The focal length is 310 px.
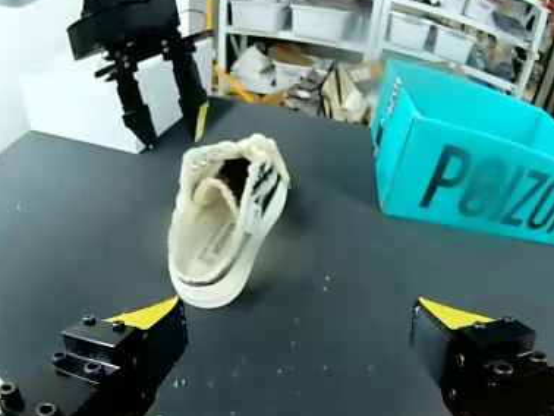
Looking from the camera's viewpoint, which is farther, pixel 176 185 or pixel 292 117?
pixel 292 117

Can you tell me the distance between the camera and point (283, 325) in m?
0.291

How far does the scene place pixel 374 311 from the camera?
305mm

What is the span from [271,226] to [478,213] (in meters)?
0.297

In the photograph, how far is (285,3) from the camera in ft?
6.276

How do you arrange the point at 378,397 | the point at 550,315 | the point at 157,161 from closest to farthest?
the point at 378,397 → the point at 550,315 → the point at 157,161

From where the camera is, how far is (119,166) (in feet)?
1.541

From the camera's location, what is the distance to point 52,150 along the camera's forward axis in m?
0.500

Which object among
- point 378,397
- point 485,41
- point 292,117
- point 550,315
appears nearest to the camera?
point 378,397

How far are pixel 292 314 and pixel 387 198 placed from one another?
0.209 m

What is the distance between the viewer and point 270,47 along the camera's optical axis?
238.3cm

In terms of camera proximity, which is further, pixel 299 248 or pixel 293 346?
pixel 299 248

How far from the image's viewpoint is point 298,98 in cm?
185.6

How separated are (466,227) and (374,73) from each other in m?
1.830

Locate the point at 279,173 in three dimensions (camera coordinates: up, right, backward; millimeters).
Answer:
(44, 3, -396)

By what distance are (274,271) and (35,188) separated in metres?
0.433

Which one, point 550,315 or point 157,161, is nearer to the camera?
point 550,315

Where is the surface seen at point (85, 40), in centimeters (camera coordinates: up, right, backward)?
(12.8, -15.4, -18.3)

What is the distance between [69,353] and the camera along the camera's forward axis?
0.213ft

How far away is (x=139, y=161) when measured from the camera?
482 millimetres

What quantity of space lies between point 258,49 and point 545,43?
2.560 m

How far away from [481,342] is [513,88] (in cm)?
251.3

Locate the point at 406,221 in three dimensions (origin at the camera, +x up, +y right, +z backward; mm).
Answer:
(-21, 182, -411)
